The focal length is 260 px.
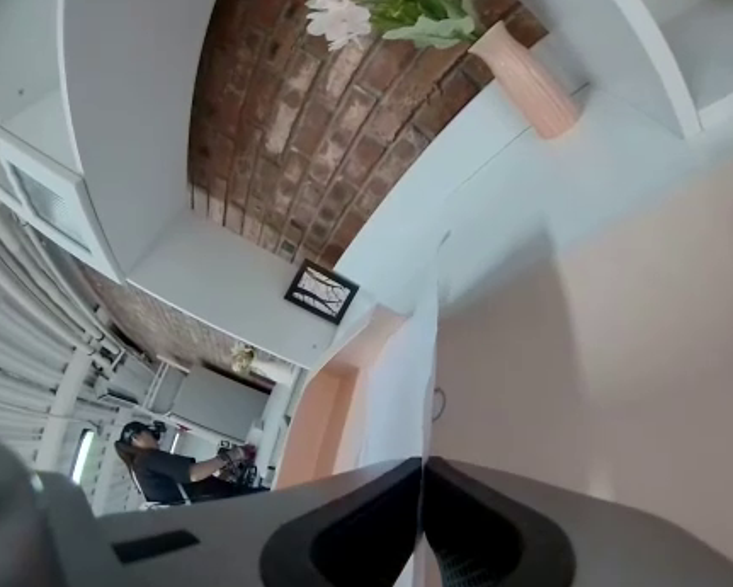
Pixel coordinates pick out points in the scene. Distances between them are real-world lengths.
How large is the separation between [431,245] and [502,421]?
299mm

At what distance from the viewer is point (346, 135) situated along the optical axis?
0.479 meters

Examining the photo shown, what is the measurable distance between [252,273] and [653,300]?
0.717 meters

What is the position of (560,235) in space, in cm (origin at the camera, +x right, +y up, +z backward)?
(13.7, 4.8, -15.5)

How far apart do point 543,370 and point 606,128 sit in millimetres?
232

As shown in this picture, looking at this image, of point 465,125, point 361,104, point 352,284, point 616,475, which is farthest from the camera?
point 352,284

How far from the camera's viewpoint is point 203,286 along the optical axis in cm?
58.5

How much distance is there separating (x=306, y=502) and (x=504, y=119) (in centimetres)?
43.1

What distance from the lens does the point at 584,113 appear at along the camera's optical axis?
0.193 m

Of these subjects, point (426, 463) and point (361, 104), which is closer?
point (426, 463)

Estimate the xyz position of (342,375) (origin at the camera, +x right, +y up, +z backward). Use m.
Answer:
(-0.039, -0.121, -0.382)

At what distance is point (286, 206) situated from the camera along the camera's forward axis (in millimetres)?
660

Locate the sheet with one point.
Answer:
(403, 404)

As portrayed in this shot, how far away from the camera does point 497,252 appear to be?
0.217 metres

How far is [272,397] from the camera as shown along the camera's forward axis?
5.628 feet

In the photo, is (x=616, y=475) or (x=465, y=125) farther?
(x=465, y=125)

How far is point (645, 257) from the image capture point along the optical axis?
0.088 metres

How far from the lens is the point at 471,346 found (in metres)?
0.183
